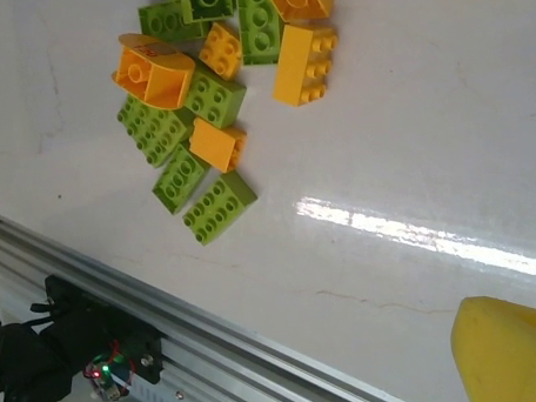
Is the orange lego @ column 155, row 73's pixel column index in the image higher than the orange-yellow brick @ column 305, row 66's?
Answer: no
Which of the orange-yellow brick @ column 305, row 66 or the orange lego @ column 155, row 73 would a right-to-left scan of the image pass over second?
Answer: the orange lego
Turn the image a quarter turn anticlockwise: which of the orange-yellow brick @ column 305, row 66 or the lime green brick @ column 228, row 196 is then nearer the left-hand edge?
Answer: the orange-yellow brick
